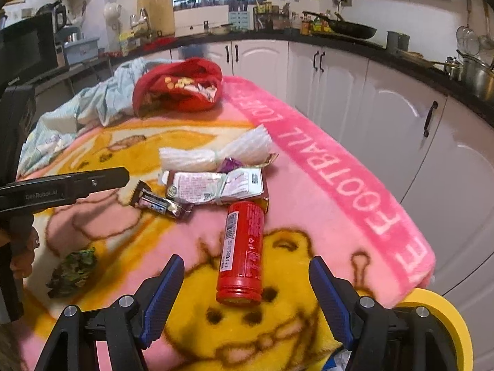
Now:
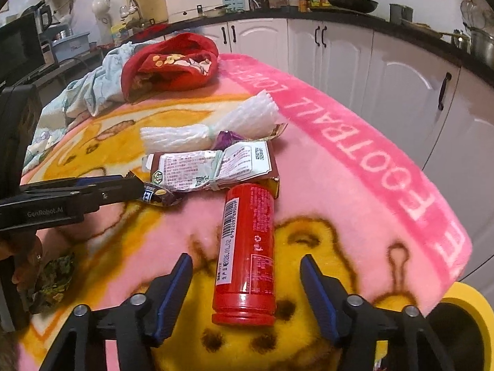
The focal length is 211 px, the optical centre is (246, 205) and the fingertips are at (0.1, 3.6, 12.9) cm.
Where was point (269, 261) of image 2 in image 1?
[259, 256]
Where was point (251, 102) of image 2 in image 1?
[250, 134]
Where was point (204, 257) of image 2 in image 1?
[210, 255]
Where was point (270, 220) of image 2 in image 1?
[260, 228]
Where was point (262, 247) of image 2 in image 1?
[254, 247]
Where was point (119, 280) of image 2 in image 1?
[137, 271]
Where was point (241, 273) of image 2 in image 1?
[239, 263]
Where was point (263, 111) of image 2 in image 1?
[259, 143]
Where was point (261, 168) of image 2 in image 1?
[256, 190]
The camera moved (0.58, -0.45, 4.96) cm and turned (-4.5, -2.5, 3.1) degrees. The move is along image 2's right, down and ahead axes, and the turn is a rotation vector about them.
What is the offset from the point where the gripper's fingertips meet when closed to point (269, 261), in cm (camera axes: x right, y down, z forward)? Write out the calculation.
Same point in image 1: (259, 256)
Lens distortion: small
Corrected for the turn = (259, 256) rotated by (4.5, 2.5, -3.1) degrees = (270, 238)
Disparity in y = 238 - 261 = -23 px
Pixels from centre = 238 - 205 = 33 px
Depth = (focal length · move down - pixels from centre · move ahead) / disparity = (211 · (-0.45) - 33 · 4.96) / (-23) = (-94.95 - 163.68) / (-23) = -258.63 / (-23) = 11.2 cm
Right of the camera = (x - centre x) · depth / focal length = (269 - 246) · 11.2 / 211 = 1.2 cm
Down from the camera = (y - centre y) · depth / focal length = (261 - 205) · 11.2 / 211 = 3.0 cm
From the fingertips = (right, down, depth) - fingertips = (1.2, 3.0, 11.2) - (0.1, 3.6, 12.9) = (1.1, -0.6, -1.7) cm
Between the fingers? maybe
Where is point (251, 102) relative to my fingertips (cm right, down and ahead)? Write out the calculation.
Same point in image 1: (250, 134)
Lens distortion: too large to triangulate
Estimated depth ≈ 18.7 cm
Right of the camera ≈ 0.5 cm
Down from the camera ≈ -10.0 cm
From the fingertips = (right, down, depth) - fingertips = (0.5, -10.0, 18.7) - (0.1, 3.6, 12.9) = (0.4, -13.6, 5.8) cm
Between the fingers? no
